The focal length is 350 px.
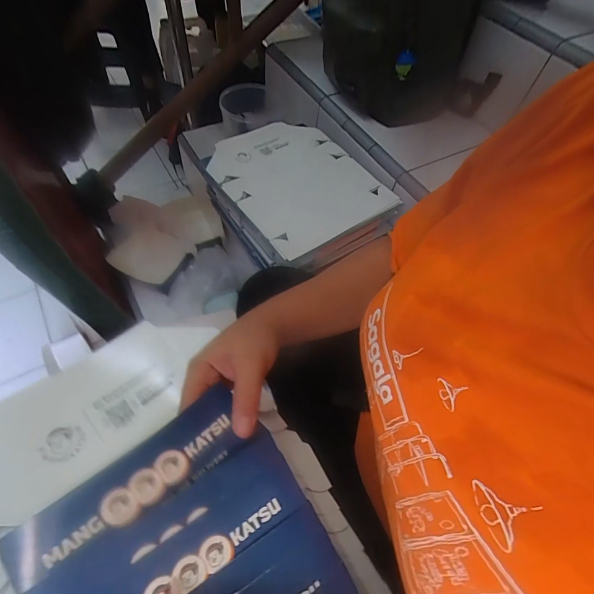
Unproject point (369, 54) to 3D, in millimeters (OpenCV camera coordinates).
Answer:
(137, -460, 664)

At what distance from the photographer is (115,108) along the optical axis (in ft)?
4.72

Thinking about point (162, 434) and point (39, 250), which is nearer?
point (162, 434)

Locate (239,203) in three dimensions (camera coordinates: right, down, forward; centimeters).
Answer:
(-10.9, -17.8, 66.9)

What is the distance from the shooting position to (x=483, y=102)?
2.542 ft

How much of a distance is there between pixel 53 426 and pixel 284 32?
101.0 cm

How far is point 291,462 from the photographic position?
15.20 inches

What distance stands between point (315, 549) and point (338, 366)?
0.28m

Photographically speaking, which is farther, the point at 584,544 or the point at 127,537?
the point at 127,537

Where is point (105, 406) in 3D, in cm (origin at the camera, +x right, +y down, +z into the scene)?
(-20.2, 11.5, 37.0)

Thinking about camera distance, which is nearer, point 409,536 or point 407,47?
point 409,536

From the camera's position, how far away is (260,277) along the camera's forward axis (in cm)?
61.8

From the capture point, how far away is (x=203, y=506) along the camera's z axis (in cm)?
24.3

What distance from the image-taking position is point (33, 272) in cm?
73.8

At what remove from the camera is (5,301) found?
109.7 cm

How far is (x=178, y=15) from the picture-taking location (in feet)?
2.60

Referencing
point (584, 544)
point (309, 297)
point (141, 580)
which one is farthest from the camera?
point (309, 297)

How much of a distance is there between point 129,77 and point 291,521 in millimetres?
1687

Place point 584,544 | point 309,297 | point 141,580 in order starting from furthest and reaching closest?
point 309,297 > point 141,580 > point 584,544

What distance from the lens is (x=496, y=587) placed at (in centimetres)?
17.4

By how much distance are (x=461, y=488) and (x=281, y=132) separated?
0.77 meters

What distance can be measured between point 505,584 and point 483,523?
0.03 m

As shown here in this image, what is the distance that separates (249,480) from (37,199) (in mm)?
873
